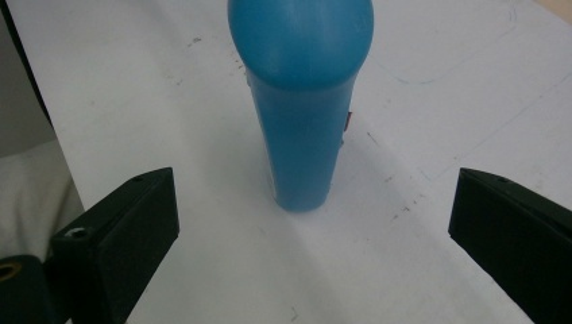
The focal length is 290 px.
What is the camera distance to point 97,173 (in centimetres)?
25.4

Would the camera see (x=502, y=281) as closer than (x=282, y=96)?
Yes

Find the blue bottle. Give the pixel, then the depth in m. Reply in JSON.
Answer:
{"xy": [301, 101], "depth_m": 0.103}

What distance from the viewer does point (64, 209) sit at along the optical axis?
408mm

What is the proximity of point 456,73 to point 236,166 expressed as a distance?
0.760 ft

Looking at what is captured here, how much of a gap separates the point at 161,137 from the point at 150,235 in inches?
8.24

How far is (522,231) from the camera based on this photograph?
7.0 centimetres

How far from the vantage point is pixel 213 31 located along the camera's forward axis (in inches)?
12.66

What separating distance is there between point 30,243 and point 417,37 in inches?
21.25

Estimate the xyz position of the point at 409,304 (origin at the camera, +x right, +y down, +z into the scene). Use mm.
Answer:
(86, 100, 203)

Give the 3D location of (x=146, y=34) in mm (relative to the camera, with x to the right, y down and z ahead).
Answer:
(-155, -141, 324)

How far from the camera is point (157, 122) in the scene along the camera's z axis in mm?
274

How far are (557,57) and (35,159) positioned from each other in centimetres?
64.1

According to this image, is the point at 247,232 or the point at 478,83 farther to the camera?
the point at 478,83

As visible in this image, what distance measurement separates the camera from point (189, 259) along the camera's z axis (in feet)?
0.72

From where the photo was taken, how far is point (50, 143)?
432 millimetres

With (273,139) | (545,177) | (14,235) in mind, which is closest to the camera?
(273,139)

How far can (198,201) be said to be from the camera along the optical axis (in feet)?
0.79
